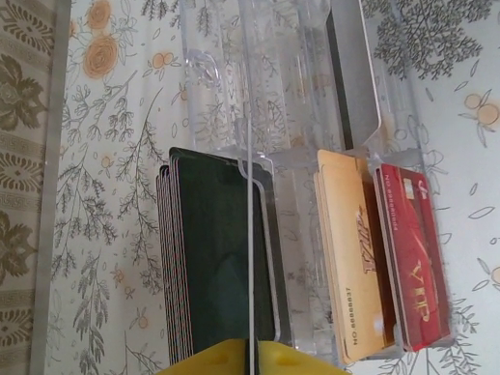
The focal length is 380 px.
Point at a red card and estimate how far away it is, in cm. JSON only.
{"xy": [412, 265], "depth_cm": 17.8}
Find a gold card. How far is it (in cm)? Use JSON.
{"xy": [352, 265], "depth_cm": 17.0}
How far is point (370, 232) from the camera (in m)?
0.183
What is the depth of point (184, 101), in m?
0.292
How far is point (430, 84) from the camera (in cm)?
22.3
